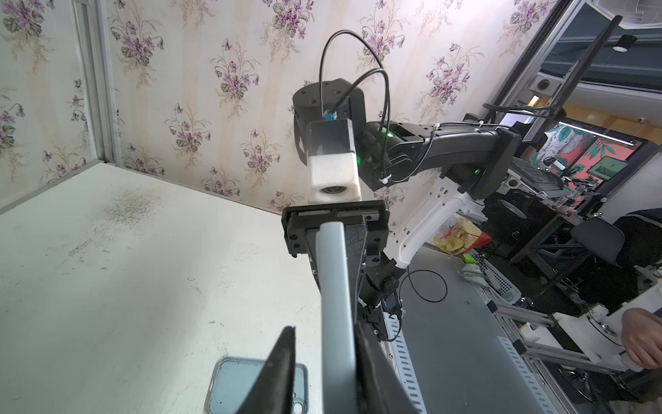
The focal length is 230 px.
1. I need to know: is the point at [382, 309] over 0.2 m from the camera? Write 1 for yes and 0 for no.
1
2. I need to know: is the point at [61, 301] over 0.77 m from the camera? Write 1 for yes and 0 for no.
0
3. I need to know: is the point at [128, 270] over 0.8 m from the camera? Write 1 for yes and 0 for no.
0
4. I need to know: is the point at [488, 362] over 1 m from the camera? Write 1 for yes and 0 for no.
0
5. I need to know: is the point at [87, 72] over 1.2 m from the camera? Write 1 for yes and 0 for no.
0
